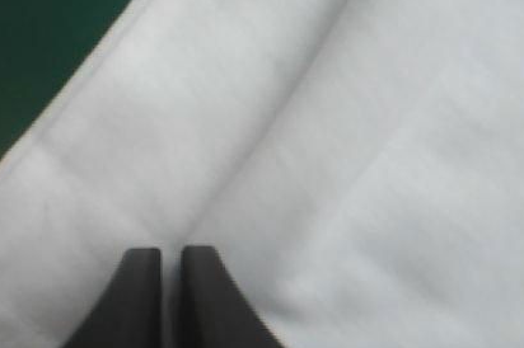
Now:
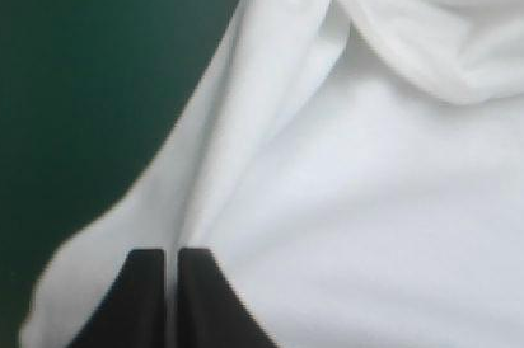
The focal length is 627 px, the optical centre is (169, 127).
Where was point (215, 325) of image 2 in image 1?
on the gripper
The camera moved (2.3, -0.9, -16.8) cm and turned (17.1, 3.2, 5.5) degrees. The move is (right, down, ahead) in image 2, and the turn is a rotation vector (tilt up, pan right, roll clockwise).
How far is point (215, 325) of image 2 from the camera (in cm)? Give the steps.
Same point in image 1: it moves with the camera, so can't triangulate
Estimated depth ≈ 8.8 cm
